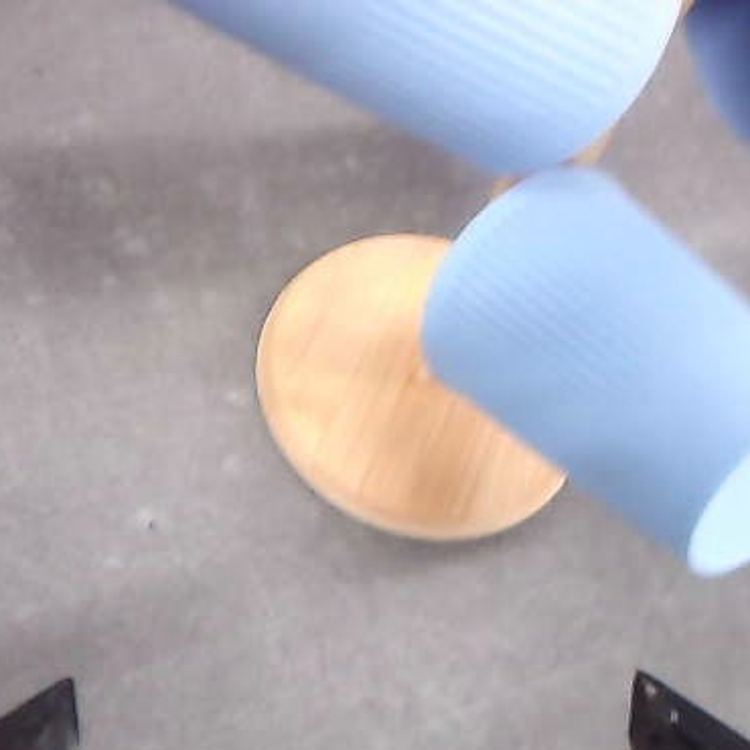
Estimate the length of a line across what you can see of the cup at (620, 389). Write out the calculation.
Physical span ≈ 6.5 cm
Edges: (556, 461), (721, 277)
Span in the image = sqrt((721 - 556)^2 + (461 - 277)^2) = 247 px
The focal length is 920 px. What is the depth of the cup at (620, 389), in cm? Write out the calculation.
Depth = focal length * physical span / span in the image = 920 * 6.5 / 247 = 24.2 cm
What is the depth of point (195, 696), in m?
0.344
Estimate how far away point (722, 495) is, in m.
0.228
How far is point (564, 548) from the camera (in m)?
0.404
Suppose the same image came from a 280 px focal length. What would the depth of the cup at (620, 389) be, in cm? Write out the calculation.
Depth = focal length * physical span / span in the image = 280 * 6.5 / 247 = 7.4 cm
